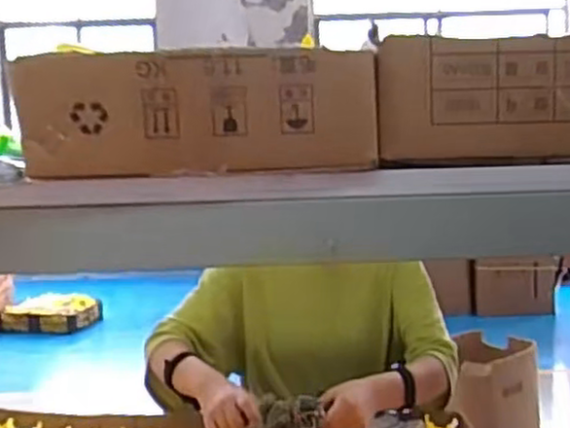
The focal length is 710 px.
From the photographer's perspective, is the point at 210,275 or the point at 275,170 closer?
the point at 275,170

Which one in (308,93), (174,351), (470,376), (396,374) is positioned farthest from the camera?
(470,376)

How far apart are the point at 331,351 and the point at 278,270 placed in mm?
181

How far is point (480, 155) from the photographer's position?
42.4 cm

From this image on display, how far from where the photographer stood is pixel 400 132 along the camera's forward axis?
0.427m

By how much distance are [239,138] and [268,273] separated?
2.995ft

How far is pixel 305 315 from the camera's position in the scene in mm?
1334

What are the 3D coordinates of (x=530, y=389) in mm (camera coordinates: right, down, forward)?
(754, 539, 2138)

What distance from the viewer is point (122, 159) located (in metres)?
0.420

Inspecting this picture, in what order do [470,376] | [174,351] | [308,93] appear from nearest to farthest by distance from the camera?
1. [308,93]
2. [174,351]
3. [470,376]

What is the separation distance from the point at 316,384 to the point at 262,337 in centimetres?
13.8

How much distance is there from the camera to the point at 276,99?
1.347 ft

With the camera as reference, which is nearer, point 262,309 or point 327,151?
point 327,151

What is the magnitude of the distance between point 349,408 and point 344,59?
2.298 feet

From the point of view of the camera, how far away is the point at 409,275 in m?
1.291

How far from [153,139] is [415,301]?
3.098 feet

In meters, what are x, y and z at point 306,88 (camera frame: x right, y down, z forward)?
(0.013, -0.073, 0.409)

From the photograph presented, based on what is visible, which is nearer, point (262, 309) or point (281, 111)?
point (281, 111)

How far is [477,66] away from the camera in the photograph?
0.416m

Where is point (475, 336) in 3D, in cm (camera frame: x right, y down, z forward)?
(62.3, 39.9, 229.1)

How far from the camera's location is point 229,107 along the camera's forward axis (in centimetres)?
41.2

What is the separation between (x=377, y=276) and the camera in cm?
131.0

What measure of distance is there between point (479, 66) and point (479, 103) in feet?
0.073
